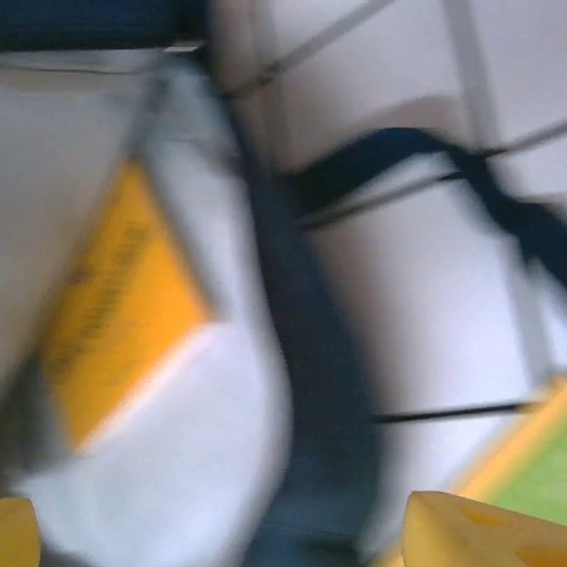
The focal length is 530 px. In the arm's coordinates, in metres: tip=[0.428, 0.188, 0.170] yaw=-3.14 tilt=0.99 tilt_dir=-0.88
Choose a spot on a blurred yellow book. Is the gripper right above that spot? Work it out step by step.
Blurred yellow book: pixel (120, 316)
Spot straight below the gripper: (503, 483)
Error right in the picture ~ -0.157 m
Error up in the picture ~ 0.084 m
Picture right, in the arm's axes = (cos(yaw), sin(yaw)) = (cos(-3.14), sin(-3.14)) = (-1.000, -0.002)
Picture up, in the arm's axes = (-sin(yaw), cos(yaw)) = (0.002, -1.000)
Move = error right * picture right + error up * picture up = -0.157 * (-1.000, -0.002) + 0.084 * (0.002, -1.000) = (0.157, -0.084) m
New position = tip + move = (0.428, 0.188) + (0.157, -0.084) = (0.585, 0.104) m
Length of the move = sqrt(0.157**2 + (-0.084)**2) = 0.178 m
Lined up (within 0.02 m)? 0.178 >= 0.02, so no
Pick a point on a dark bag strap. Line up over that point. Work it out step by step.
Dark bag strap: pixel (530, 229)
Spot straight below the gripper: (503, 483)
Error right in the picture ~ 0.023 m
Error up in the picture ~ 0.095 m
Picture right, in the arm's axes = (cos(yaw), sin(yaw)) = (cos(-3.14), sin(-3.14)) = (-1.000, -0.002)
Picture up, in the arm's axes = (-sin(yaw), cos(yaw)) = (0.002, -1.000)
Move = error right * picture right + error up * picture up = 0.023 * (-1.000, -0.002) + 0.095 * (0.002, -1.000) = (-0.023, -0.095) m
New position = tip + move = (0.428, 0.188) + (-0.023, -0.095) = (0.405, 0.093) m
Length of the move = sqrt((-0.023)**2 + (-0.095)**2) = 0.098 m
Lined up before moving (within 0.02 m)? 0.098 >= 0.02, so no
